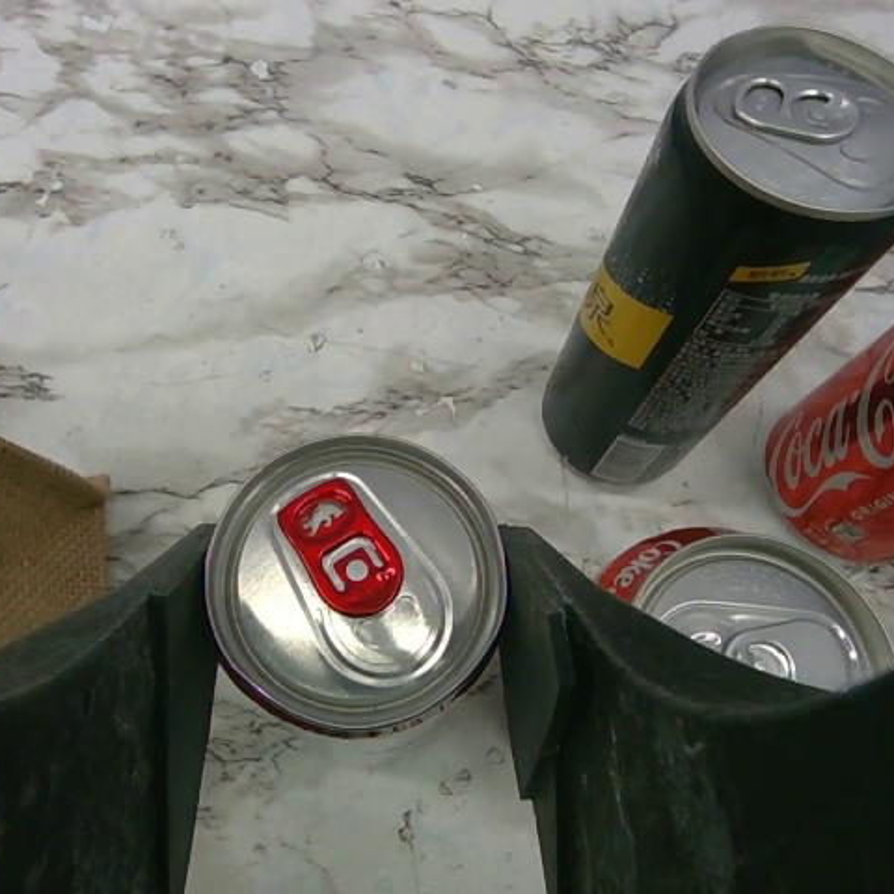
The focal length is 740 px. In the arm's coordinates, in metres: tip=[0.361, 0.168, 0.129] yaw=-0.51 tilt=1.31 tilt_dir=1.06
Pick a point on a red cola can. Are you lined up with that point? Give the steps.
Red cola can: pixel (880, 457)
Where the gripper would land if lowered vertically: (363, 540)
Offset right in the image ≈ 0.150 m
Offset up in the image ≈ 0.039 m
Image right, in the arm's axes = (cos(yaw), sin(yaw)) = (cos(-0.51), sin(-0.51)) = (0.873, -0.488)
Image up, in the arm's axes = (-sin(yaw), cos(yaw)) = (0.488, 0.873)
Move = offset right · image right + offset up · image up = 0.150 · (0.873, -0.488) + 0.039 · (0.488, 0.873) = (0.150, -0.039) m
New position = tip + move = (0.361, 0.168) + (0.150, -0.039) = (0.511, 0.129) m
Distance to move = √(0.150² + (-0.039)²) = 0.155 m
Lined up (within 0.02 m)? 0.155 ≥ 0.02, so no
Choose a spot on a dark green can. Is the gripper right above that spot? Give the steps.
Dark green can: pixel (799, 153)
Where the gripper would land if lowered vertically: (363, 540)
Offset right in the image ≈ 0.089 m
Offset up in the image ≈ 0.069 m
Image right, in the arm's axes = (cos(yaw), sin(yaw)) = (cos(-0.51), sin(-0.51)) = (0.873, -0.488)
Image up, in the arm's axes = (-sin(yaw), cos(yaw)) = (0.488, 0.873)
Move = offset right · image right + offset up · image up = 0.089 · (0.873, -0.488) + 0.069 · (0.488, 0.873) = (0.111, 0.017) m
New position = tip + move = (0.361, 0.168) + (0.111, 0.017) = (0.472, 0.185) m
Distance to move = √(0.111² + 0.017²) = 0.112 m
Lined up (within 0.02 m)? 0.112 ≥ 0.02, so no
